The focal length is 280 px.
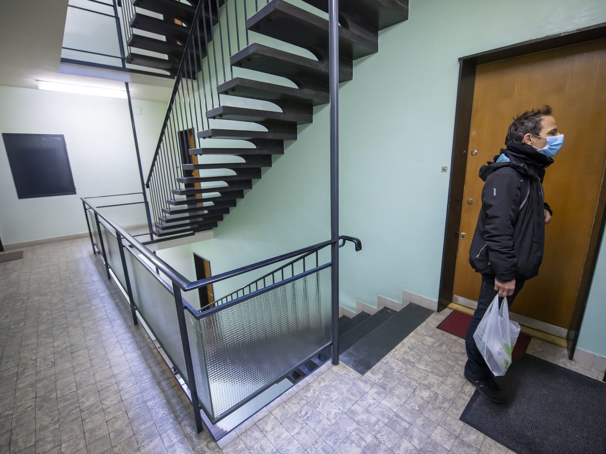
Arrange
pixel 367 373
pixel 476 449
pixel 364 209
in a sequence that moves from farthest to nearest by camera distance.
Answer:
pixel 364 209, pixel 367 373, pixel 476 449

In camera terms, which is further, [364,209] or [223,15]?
[223,15]

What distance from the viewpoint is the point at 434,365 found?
181 cm

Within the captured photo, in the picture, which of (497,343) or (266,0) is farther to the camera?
(266,0)

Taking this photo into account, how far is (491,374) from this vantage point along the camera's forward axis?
5.11ft

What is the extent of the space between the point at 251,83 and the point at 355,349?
207 cm

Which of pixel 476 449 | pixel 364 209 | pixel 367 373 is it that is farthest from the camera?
pixel 364 209

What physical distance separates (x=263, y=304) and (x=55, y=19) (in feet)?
11.4

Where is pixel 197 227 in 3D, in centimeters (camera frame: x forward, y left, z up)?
(516, 191, 0)

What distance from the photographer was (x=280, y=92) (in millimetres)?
2214

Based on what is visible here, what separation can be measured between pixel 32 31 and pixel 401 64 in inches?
147

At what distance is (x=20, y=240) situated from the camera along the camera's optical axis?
5554mm

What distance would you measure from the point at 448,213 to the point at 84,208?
17.4 feet

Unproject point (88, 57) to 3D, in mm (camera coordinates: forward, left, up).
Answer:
(4071, 3023, 2405)

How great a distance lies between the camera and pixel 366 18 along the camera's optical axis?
6.93 ft

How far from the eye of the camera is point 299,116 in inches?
108

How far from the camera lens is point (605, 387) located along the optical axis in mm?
1540

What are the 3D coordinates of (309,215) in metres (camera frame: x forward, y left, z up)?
(3.33, -0.09, 0.14)

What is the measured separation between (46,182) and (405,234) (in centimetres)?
681

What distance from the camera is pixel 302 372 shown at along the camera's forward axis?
8.50ft

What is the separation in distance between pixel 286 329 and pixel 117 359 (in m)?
1.52

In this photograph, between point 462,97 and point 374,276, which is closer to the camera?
point 462,97

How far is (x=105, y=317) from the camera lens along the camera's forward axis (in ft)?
9.54
